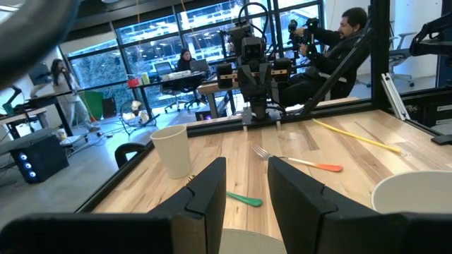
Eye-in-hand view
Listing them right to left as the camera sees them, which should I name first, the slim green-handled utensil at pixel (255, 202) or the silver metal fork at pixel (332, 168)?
the silver metal fork
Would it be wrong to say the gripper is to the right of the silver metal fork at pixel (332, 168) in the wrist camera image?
yes
